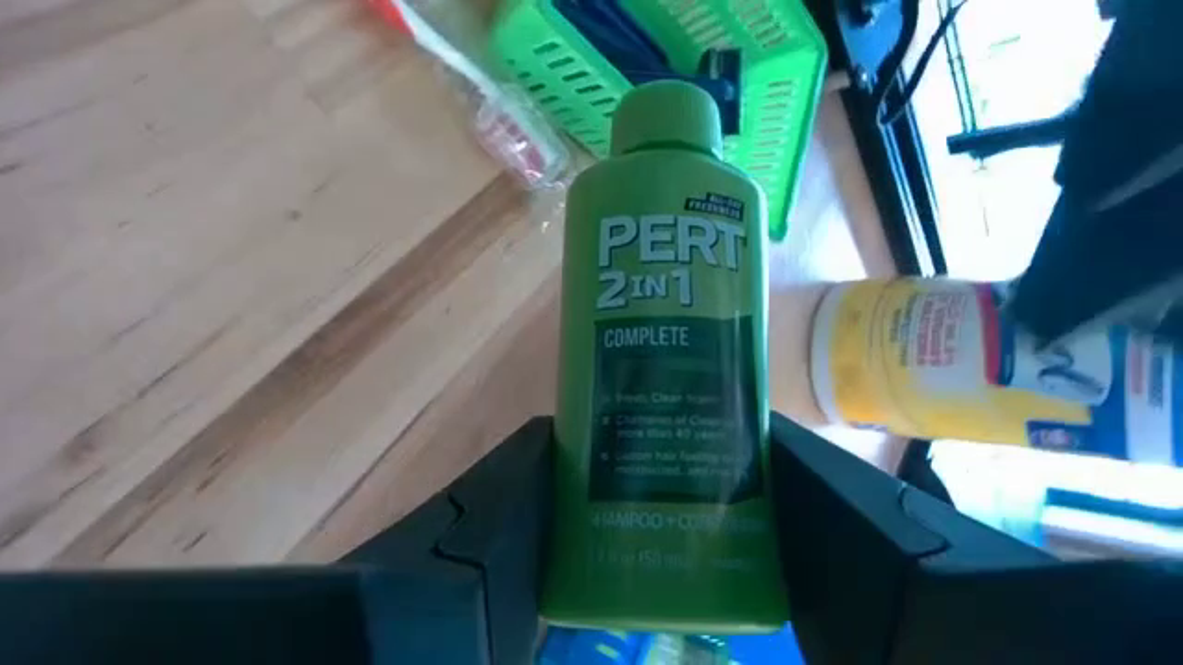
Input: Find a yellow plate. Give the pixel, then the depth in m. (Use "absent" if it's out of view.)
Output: absent
Input: Please work out how wide the green bottle is. Give it in m. Digits only. (Use "absent" if it's out of view.)
Output: 0.033
